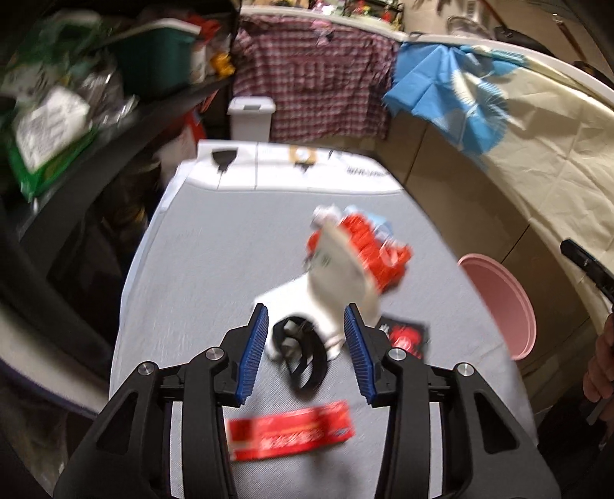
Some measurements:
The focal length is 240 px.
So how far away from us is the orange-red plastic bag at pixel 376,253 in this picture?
Roughly 9.1 in.
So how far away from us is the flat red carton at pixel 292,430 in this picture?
Roughly 5.4 in.
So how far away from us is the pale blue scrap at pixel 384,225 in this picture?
Roughly 11.3 in.
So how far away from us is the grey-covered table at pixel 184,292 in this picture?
Roughly 9.0 in.
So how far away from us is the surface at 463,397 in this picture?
Roughly 1.9 in.
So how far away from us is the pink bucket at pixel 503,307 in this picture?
Roughly 16.0 in.
